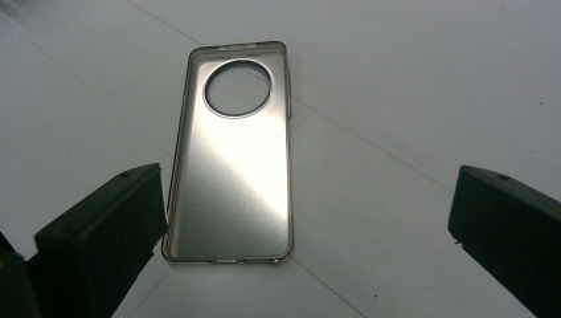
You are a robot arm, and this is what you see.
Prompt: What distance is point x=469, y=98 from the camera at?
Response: 20.8 centimeters

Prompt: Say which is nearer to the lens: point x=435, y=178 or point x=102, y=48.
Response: point x=435, y=178

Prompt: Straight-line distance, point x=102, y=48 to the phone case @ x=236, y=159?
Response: 17.9 centimeters

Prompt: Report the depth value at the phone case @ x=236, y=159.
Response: 20.3 centimeters

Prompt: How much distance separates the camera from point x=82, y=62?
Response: 25.8 centimeters

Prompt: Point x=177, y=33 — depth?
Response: 26.4 centimeters

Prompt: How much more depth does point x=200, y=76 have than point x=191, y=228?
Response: 5.2 centimeters

